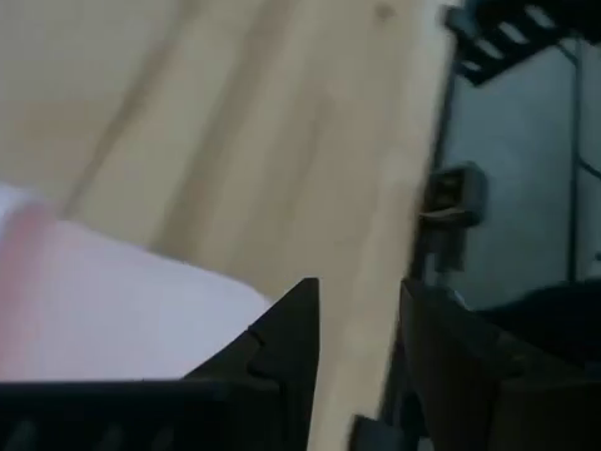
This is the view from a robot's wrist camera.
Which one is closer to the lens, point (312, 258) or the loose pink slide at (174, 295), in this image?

The loose pink slide at (174, 295)

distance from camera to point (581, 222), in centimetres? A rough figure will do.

205 cm

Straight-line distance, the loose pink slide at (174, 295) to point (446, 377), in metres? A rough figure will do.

0.16 m

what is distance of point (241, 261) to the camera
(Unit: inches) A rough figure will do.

10 in

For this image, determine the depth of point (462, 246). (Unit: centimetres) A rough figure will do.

31 cm

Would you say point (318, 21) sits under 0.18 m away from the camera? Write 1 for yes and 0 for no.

0

